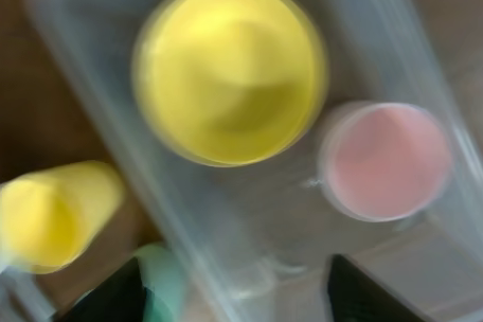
How far ahead of the fingertips is the yellow cup at [54, 207], measured along the gripper's pointing direction? No need to be exact.
6in

Work out how far left or right the yellow cup at [54, 207] is from the claw. No need to be exact.
left: 6in

How far back from the lens is the round yellow bowl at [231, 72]? No need to be exact.
11in

